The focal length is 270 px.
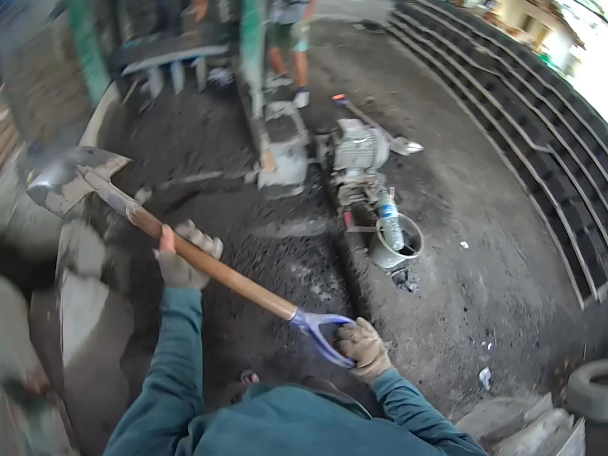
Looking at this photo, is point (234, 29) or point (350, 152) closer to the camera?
point (234, 29)

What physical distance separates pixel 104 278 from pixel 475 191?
2.552 metres

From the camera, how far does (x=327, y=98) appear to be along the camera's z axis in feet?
7.473

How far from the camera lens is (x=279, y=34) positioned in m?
1.789

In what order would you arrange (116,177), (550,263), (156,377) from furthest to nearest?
(550,263) > (116,177) > (156,377)

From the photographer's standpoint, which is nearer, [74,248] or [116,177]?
[116,177]

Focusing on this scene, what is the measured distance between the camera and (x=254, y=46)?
881 millimetres

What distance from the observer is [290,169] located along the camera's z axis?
156.7cm

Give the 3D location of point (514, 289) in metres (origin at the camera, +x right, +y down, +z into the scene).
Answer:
(1.473, 0.414, 1.445)

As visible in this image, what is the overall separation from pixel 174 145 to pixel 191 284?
0.490 metres

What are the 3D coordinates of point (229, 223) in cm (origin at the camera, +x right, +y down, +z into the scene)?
(-44.7, -3.2, 158.1)

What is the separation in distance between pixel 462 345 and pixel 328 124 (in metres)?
1.849

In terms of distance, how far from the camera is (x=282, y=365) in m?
1.259

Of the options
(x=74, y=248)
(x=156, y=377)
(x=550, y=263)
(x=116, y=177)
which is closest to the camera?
(x=156, y=377)

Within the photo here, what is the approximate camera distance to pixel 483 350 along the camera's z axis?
1184mm

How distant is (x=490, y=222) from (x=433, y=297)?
2.871 ft

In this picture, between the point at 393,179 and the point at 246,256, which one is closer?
the point at 246,256

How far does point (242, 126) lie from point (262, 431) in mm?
824

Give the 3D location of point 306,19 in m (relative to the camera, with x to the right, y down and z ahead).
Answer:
(-0.009, -1.690, 1.711)

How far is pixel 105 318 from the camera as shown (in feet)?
3.066

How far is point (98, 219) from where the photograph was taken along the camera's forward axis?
1302 millimetres

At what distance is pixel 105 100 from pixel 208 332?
129.8 centimetres

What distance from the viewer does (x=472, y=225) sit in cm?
167.4
